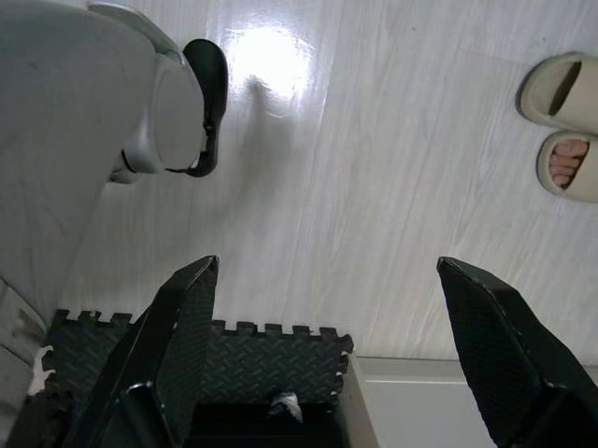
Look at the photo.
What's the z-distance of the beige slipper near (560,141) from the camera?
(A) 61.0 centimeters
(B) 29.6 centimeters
A
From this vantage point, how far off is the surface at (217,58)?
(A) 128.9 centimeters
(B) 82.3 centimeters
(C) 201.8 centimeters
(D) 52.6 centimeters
D
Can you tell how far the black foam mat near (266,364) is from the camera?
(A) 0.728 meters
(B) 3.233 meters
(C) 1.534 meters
A
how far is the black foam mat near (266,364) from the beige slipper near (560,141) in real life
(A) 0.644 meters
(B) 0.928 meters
A
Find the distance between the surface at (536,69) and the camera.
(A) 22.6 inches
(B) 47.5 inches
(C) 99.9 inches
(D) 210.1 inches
A
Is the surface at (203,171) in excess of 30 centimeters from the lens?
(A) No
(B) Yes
B
